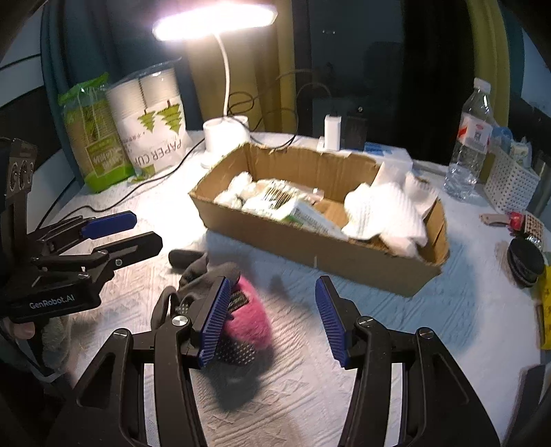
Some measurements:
Is point (372,254) at less than 0.4 m from the camera?
Answer: yes
Is point (233,53) at less than 0.19 m from the camera?
Answer: no
Is the white cloth at (385,213) at less than 0.3 m from the camera?
Answer: yes
Is the power strip at (378,151) at less than 0.7 m from the camera?
Answer: yes
Is point (341,156) at less than 0.4 m from the camera?
Answer: yes
